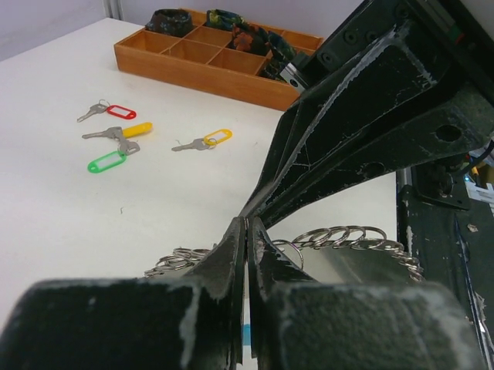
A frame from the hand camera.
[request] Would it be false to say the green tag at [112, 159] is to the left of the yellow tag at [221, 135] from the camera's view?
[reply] No.
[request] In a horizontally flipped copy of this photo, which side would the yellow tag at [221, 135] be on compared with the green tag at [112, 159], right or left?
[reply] Left.
